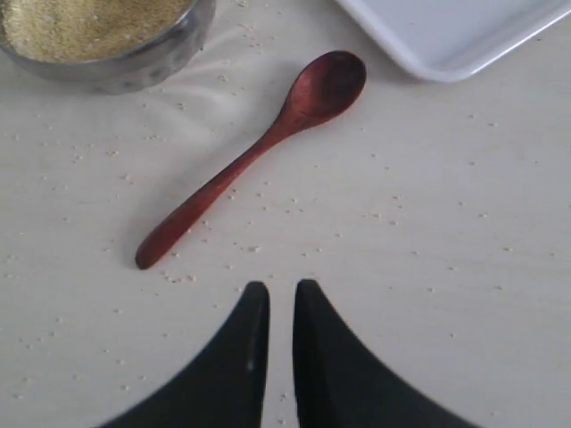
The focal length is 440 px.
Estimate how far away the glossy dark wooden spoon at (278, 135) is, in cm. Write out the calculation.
Real size ≈ 18.1 cm
Opposite edges: (145, 268), (357, 57)
Size in pixels = √((357 - 145)² + (268 - 57)²) = 299 px
Depth = focal length · real size / size in pixels = 440 · 18.1 / 299 = 26.6 cm
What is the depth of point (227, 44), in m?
0.309
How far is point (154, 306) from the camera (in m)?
0.245
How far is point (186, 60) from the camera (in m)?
0.268
